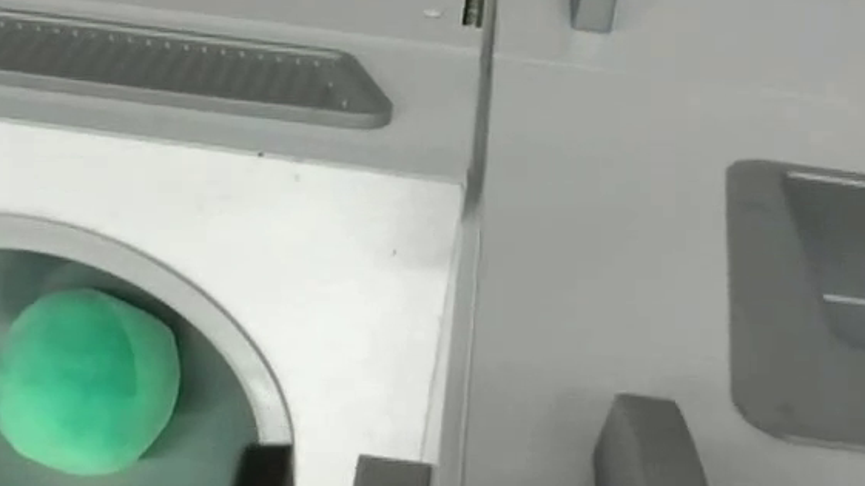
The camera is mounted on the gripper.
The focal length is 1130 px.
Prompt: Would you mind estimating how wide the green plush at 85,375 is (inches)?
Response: 2.4

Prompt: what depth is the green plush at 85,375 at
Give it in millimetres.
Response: 379

